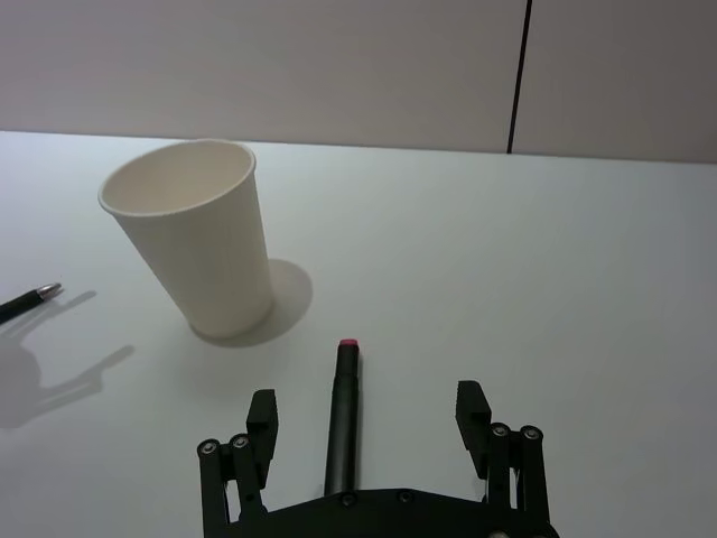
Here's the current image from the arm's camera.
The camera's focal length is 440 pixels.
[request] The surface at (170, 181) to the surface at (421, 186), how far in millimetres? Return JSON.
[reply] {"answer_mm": 233}
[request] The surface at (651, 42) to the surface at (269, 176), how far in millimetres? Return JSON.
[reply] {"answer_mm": 367}
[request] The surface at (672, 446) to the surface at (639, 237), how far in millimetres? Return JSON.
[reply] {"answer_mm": 178}
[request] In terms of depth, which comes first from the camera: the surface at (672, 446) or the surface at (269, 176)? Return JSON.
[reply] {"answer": "surface at (672, 446)"}
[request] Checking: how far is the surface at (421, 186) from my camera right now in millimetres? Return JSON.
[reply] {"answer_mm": 429}
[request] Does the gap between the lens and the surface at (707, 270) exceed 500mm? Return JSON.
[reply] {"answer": false}
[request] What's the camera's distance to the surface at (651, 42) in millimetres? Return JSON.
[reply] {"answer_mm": 364}
